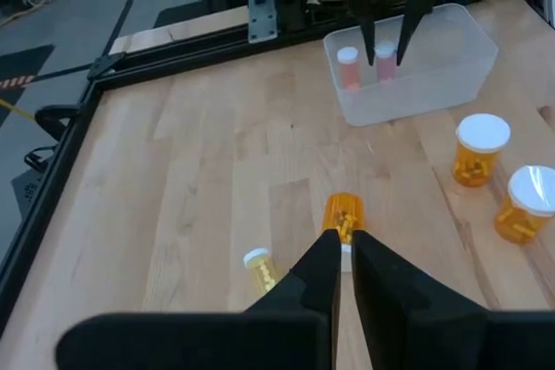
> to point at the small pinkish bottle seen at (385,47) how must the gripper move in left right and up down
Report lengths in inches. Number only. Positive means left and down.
(-2.9, -3.1)
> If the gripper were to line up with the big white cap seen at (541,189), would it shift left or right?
right
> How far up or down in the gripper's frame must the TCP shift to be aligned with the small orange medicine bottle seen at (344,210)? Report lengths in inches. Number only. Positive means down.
3.0
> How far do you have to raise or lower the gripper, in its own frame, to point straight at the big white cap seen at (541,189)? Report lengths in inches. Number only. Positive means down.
1.4
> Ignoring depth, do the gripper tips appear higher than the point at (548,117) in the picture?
no
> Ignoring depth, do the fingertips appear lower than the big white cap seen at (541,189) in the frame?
yes
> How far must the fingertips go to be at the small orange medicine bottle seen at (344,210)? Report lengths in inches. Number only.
8.6
